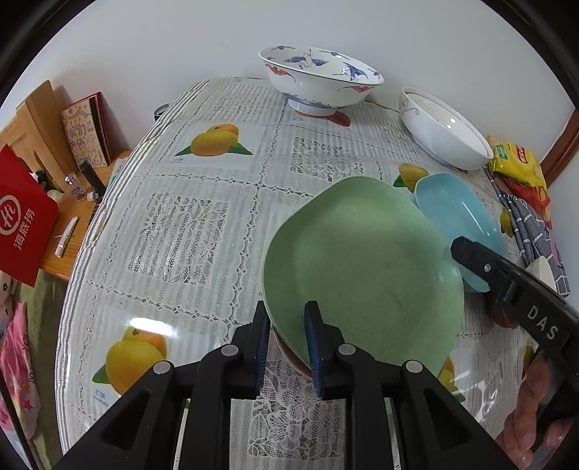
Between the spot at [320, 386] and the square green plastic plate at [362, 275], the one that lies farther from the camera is the square green plastic plate at [362, 275].
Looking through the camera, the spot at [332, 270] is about 14 cm away.
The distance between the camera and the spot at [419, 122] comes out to 24 cm.
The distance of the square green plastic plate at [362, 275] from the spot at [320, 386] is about 10 cm.
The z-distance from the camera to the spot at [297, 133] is 25 cm.
